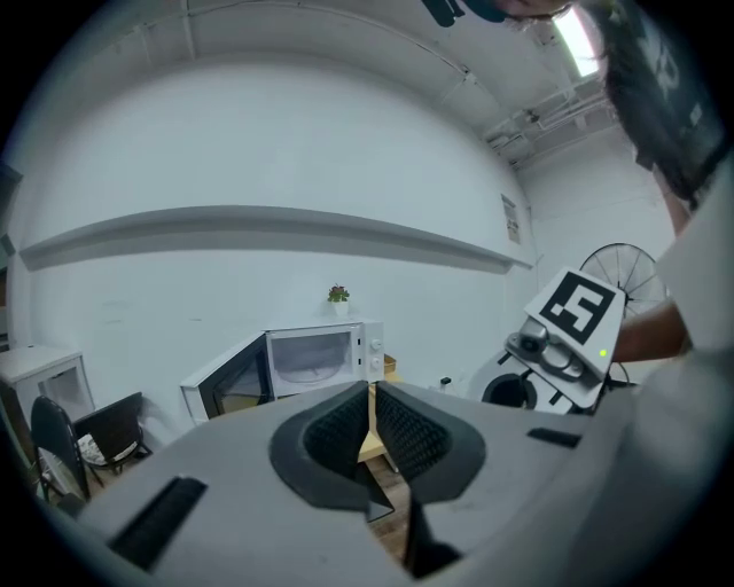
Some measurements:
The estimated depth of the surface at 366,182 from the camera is 86 centimeters.
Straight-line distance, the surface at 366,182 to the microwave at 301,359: 98 centimeters.
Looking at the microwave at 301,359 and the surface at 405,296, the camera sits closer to the microwave at 301,359.
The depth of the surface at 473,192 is 128 centimeters.
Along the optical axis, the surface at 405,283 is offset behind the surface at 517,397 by 100 centimeters.
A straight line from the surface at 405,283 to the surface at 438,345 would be 56 centimeters long.
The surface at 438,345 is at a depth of 124 centimeters.
